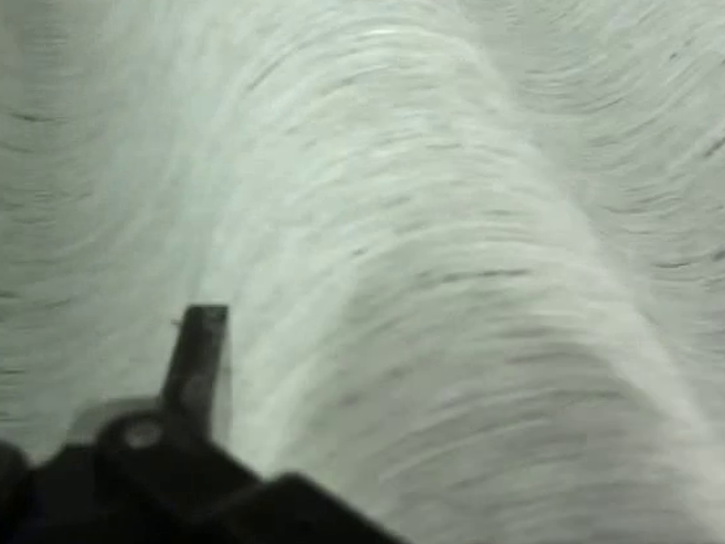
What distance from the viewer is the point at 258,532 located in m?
0.09

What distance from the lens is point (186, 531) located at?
3.82 inches

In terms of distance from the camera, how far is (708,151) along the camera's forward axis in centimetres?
36.0

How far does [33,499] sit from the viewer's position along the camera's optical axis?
0.11 metres

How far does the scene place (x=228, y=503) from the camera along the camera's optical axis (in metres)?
0.10

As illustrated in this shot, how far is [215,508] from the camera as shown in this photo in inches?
3.77

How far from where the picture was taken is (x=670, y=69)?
0.39m

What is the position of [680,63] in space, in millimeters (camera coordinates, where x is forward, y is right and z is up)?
(393, 129, 85)

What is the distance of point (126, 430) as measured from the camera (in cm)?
11.5

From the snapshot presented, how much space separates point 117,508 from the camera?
110 millimetres
